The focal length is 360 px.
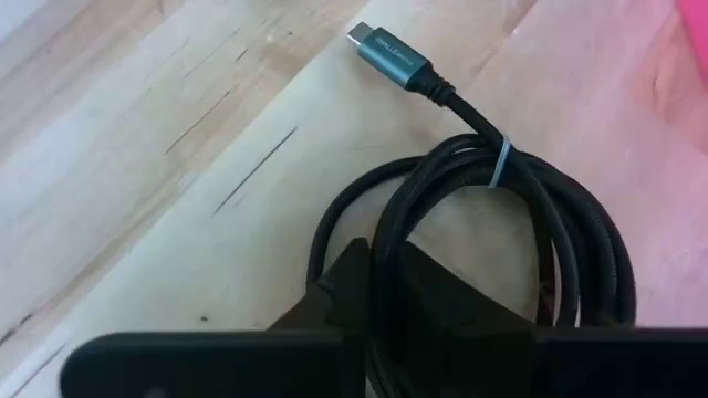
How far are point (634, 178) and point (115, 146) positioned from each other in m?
0.16

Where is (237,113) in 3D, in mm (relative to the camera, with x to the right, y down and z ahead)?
(-33, -25, 106)

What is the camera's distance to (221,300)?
9.7cm

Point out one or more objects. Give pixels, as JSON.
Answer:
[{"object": "coiled black cord", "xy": [520, 221]}]

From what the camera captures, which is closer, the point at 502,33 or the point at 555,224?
the point at 555,224

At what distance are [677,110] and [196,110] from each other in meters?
0.16

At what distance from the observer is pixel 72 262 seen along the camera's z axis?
0.09 m

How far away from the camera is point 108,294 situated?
3.69 inches

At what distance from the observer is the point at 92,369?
0.03 meters

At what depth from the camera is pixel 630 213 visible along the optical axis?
11.6 centimetres

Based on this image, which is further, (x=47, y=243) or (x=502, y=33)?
(x=502, y=33)

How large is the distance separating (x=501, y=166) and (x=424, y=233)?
0.03 m

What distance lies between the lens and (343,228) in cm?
10.4

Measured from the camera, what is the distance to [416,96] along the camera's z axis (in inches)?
4.46

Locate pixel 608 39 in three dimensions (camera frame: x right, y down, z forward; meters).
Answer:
(0.091, -0.056, 0.126)

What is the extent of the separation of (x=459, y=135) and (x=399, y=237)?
34 mm

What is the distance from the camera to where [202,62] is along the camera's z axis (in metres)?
0.11
